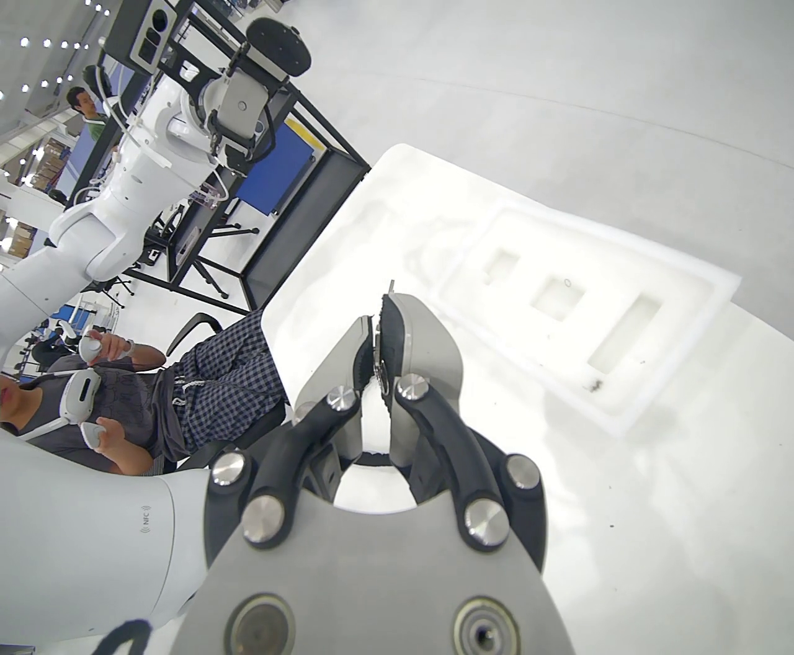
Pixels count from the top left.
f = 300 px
the foam tray width - 8.0 inches.
the foam tray major axis length - 12.1 inches.
the foam tray camera depth - 12.5 inches.
